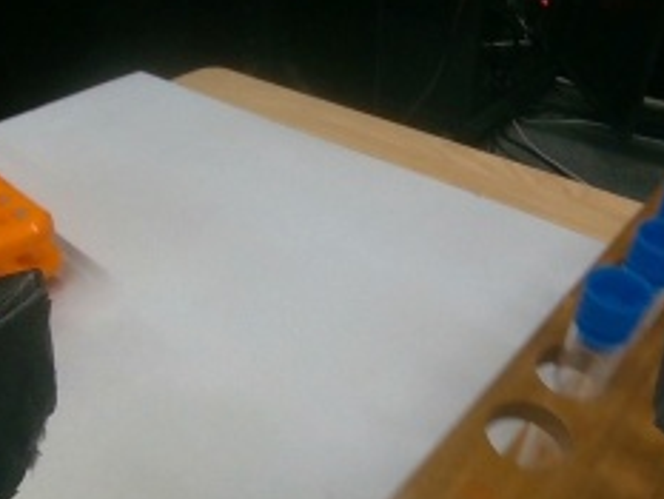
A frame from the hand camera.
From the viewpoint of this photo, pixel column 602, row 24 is 1.7 m away.
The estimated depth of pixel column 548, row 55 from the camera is 2.0 m.
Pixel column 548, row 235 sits 0.4 m from the camera.
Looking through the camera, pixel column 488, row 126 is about 1.9 m away.
